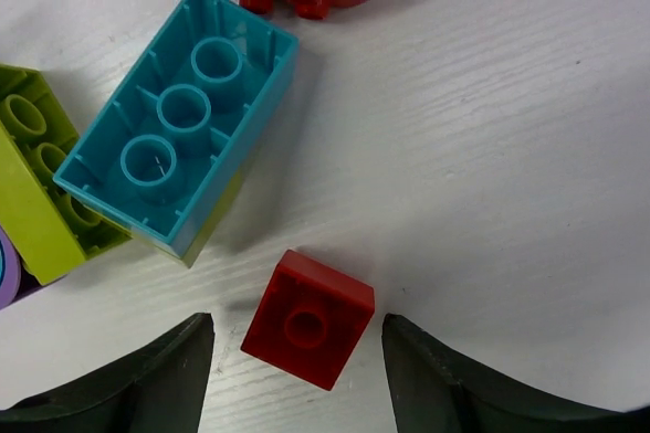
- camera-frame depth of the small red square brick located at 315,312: 12.9 centimetres
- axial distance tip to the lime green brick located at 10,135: 2.2 centimetres
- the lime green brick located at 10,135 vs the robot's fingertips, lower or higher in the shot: higher
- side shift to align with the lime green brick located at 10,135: left: 7.9 centimetres
